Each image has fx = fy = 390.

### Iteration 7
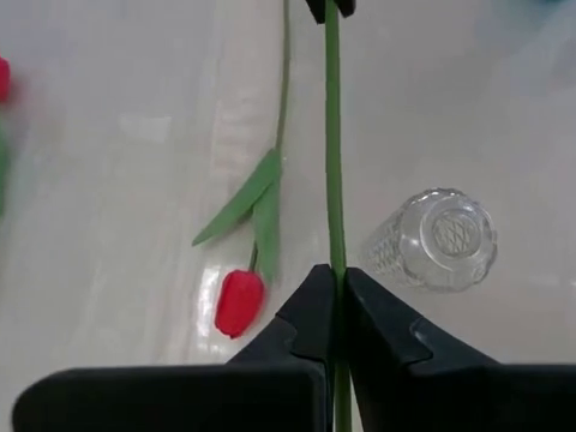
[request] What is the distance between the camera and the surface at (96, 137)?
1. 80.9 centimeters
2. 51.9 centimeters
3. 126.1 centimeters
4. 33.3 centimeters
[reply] 4
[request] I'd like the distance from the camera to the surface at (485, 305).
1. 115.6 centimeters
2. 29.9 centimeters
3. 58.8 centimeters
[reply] 2
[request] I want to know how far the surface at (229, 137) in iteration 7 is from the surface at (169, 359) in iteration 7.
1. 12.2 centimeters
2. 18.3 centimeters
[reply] 2
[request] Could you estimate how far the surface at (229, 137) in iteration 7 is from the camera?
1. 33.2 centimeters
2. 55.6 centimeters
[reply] 1

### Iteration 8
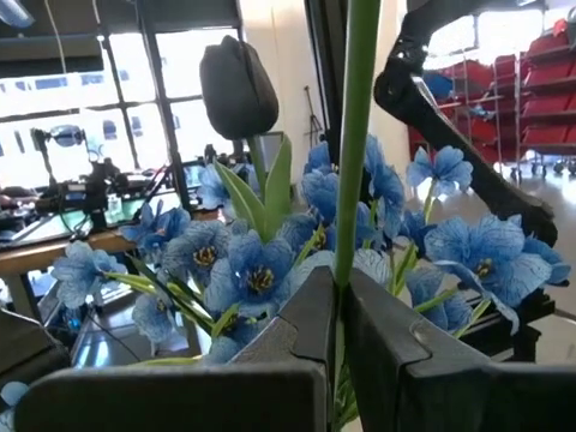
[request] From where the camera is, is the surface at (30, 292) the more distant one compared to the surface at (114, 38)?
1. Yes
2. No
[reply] 2

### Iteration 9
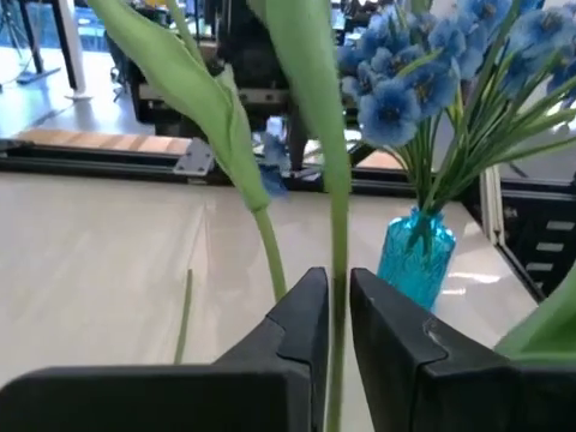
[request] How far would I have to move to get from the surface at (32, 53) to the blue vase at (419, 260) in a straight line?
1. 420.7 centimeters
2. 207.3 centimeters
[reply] 1
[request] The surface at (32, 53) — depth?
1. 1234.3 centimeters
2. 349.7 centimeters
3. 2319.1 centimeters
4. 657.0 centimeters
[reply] 2
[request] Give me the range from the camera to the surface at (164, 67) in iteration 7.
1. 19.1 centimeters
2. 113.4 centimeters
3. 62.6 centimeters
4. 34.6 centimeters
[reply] 4
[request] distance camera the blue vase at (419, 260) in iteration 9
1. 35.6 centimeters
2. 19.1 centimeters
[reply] 1
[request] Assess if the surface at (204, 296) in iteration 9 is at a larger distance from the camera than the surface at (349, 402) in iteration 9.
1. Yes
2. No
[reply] 1
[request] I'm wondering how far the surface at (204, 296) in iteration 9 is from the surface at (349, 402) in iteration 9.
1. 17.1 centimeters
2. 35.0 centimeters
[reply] 1
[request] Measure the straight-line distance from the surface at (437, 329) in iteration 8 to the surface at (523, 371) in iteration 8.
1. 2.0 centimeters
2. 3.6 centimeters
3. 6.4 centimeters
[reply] 2
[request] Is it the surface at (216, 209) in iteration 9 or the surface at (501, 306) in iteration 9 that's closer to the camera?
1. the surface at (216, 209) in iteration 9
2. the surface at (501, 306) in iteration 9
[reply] 2
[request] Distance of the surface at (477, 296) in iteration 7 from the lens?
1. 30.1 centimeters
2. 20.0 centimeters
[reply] 1
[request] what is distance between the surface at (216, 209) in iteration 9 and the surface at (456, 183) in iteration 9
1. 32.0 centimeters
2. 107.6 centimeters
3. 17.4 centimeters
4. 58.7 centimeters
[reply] 1
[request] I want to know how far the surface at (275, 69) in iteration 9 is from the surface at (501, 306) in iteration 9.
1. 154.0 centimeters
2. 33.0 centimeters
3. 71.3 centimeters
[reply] 2
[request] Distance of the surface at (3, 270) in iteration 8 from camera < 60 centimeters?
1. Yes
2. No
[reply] 2
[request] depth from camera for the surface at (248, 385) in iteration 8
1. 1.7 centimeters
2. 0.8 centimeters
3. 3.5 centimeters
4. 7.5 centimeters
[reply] 3
